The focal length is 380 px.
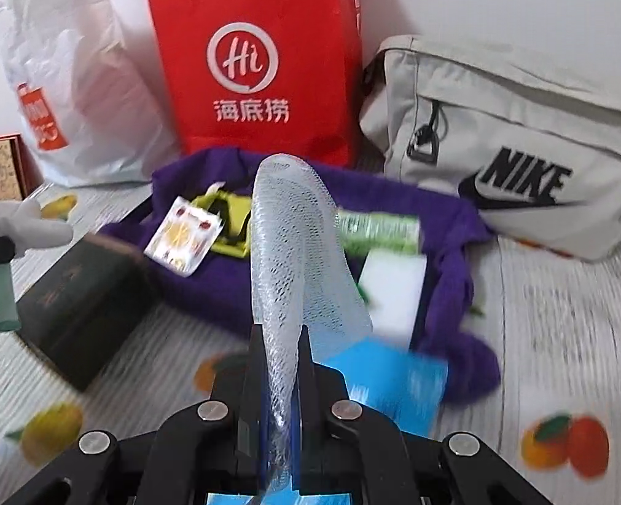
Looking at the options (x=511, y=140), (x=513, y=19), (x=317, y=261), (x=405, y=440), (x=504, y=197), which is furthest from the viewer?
(x=513, y=19)

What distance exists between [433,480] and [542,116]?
1.169ft

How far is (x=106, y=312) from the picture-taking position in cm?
26.3

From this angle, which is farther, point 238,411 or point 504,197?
point 504,197

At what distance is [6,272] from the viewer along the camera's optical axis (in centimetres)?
19.6

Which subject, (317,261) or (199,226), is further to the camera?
(199,226)

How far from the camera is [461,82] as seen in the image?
0.318m

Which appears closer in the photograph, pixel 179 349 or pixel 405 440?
pixel 405 440

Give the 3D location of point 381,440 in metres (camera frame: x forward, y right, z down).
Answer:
(0.070, 0.015, 0.039)

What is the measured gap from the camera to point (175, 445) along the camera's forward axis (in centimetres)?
6.4

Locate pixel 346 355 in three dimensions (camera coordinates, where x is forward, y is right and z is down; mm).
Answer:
(215, 21, 60)

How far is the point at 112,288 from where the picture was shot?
0.266 m

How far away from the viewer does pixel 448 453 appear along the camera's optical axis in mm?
66

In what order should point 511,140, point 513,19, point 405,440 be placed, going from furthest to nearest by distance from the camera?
point 513,19
point 511,140
point 405,440

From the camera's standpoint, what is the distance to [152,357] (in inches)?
11.16

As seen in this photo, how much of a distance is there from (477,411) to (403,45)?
0.328 meters

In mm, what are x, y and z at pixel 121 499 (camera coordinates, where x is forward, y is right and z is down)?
(59, -38, 52)

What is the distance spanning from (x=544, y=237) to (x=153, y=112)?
0.502m

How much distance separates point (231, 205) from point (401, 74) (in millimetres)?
225

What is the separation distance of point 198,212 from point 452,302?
0.814 ft

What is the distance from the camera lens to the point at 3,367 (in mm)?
261

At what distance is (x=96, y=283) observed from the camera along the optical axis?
0.853 ft

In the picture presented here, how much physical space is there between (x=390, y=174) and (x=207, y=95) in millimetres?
237
